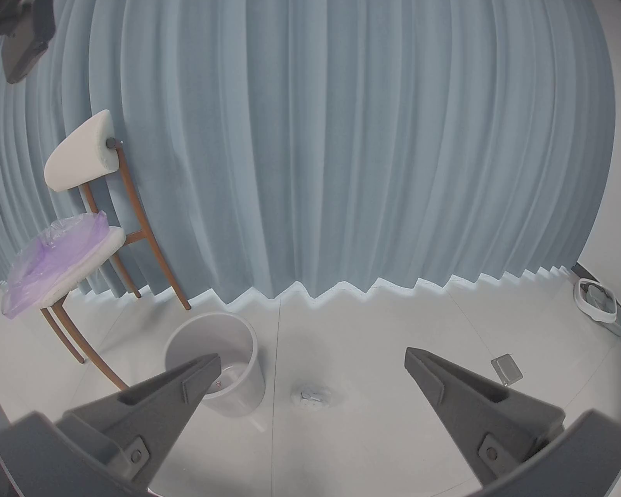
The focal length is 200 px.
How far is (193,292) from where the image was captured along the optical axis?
0.787m

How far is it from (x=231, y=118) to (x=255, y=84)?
0.117 metres

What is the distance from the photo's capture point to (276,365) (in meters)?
0.569

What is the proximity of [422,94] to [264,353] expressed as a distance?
0.934 meters

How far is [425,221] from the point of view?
640mm

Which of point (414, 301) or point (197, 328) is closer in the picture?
point (197, 328)

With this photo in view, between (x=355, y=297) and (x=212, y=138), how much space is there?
76.2cm

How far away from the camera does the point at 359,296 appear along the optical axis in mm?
799

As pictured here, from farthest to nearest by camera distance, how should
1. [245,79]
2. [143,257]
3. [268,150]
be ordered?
[143,257]
[268,150]
[245,79]

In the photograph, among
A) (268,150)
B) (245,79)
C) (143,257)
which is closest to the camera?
(245,79)

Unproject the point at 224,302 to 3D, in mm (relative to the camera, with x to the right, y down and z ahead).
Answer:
(-357, 221, 781)

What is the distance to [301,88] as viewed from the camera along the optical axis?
0.464 metres

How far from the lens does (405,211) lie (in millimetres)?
651

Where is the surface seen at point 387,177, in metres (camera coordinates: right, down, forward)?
(0.227, -0.212, 0.561)

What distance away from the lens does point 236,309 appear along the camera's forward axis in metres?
0.780

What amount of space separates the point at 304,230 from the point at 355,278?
1.026ft

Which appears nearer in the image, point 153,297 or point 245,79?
point 245,79

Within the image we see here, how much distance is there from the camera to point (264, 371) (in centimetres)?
55.5

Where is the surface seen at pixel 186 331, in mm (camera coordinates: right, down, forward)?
(-313, 204, 431)

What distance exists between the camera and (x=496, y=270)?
2.511 ft

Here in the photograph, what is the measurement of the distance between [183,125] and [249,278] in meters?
0.599

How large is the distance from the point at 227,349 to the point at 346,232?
552mm

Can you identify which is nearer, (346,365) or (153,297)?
(346,365)
